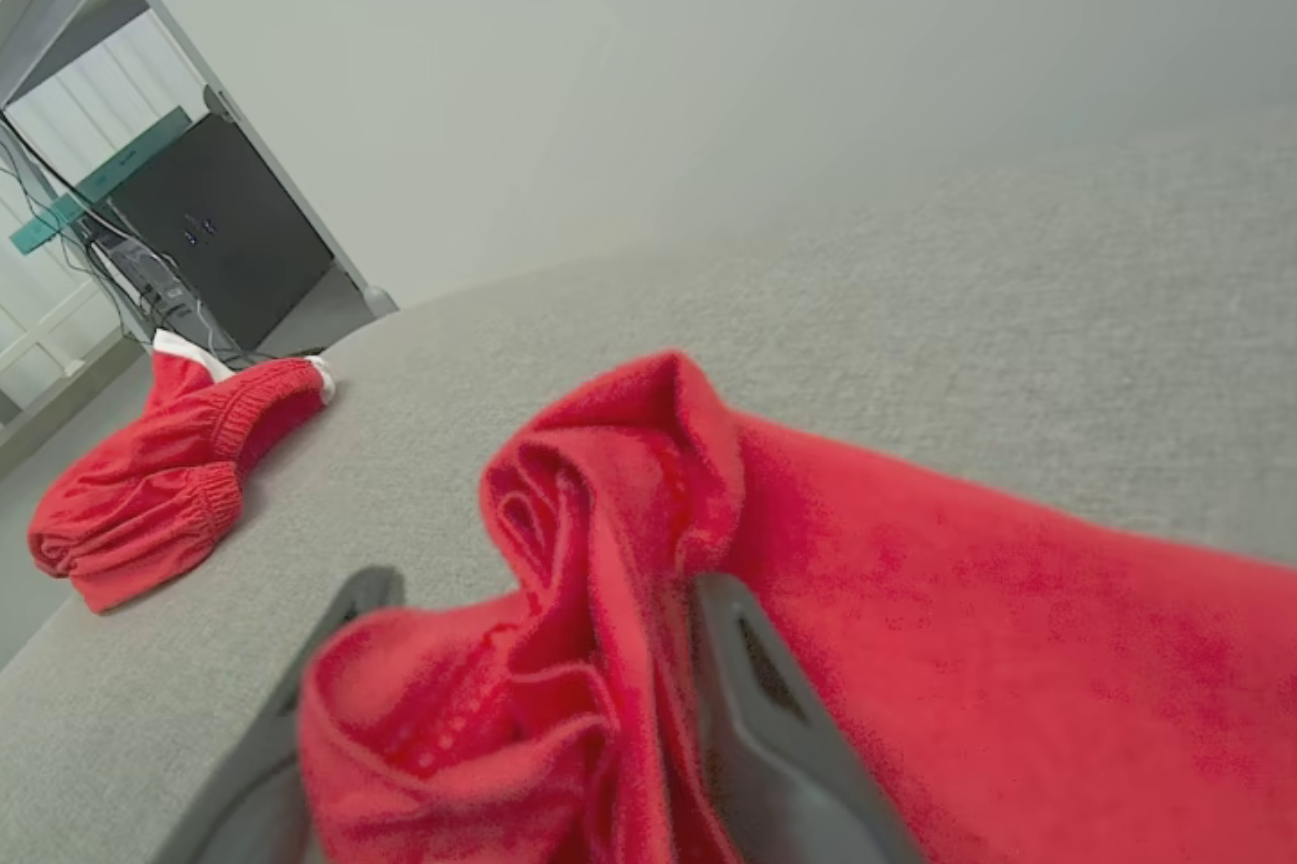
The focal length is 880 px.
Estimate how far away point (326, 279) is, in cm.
217.1
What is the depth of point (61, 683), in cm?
40.2
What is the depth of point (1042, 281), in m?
0.238
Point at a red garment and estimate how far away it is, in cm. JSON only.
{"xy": [139, 507], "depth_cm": 40.5}
